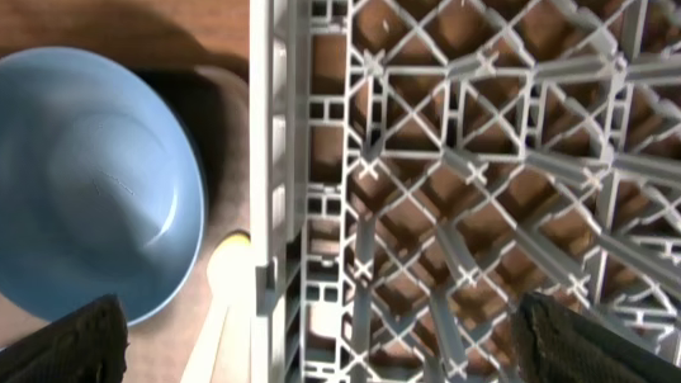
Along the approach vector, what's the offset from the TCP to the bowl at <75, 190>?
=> 22.5 centimeters.
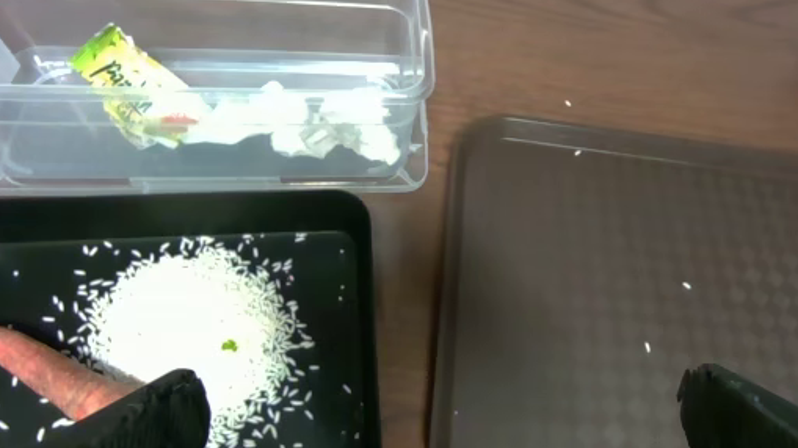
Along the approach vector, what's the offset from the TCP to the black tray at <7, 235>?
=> 22.0 centimeters.
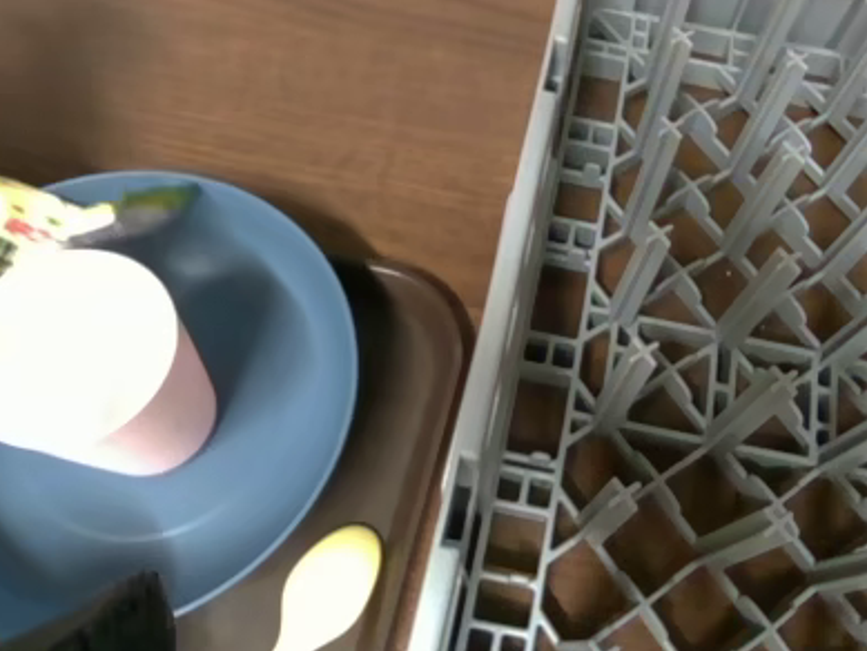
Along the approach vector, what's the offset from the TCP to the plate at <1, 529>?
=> 17.4 centimeters.
